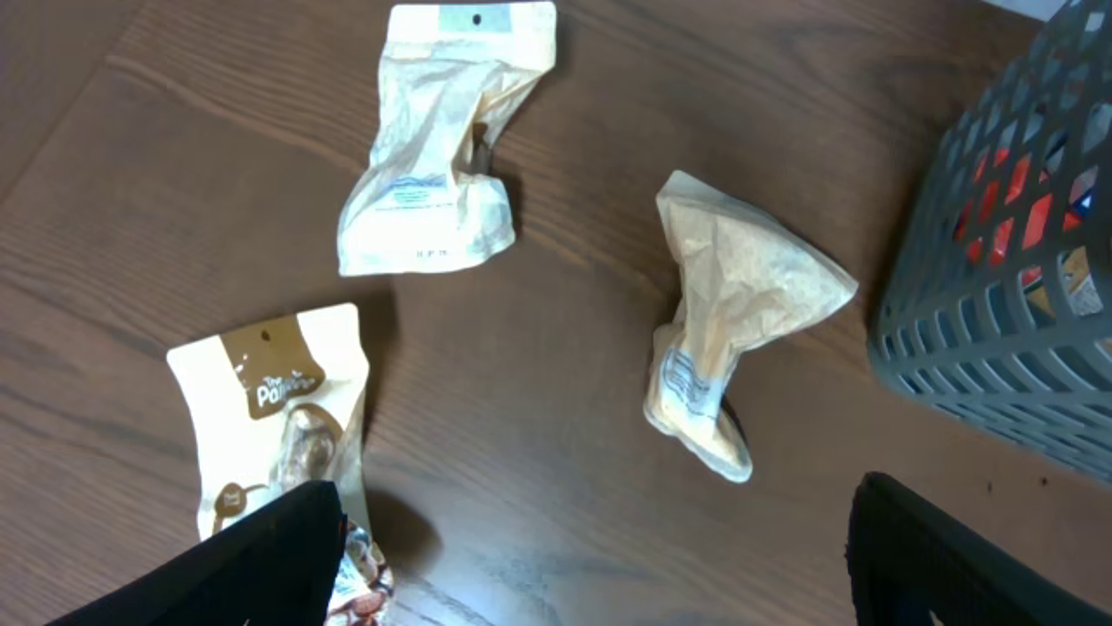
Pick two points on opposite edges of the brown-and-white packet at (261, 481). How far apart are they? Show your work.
Actual size ≈ 11.3 cm
Opposite edges: (199, 493), (360, 464)
Apparent size = √((360 − 199)² + (493 − 464)²) = 164 px
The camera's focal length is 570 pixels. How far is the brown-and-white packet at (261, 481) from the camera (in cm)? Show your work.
Distance from the camera = focal length × actual size ÷ apparent size = 570 × 11.3 ÷ 164 = 39.3 cm
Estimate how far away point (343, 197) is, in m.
0.44
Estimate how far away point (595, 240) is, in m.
0.43
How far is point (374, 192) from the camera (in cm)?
40.9
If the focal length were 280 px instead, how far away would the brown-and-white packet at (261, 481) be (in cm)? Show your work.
Distance from the camera = focal length × actual size ÷ apparent size = 280 × 11.3 ÷ 164 = 19.3 cm
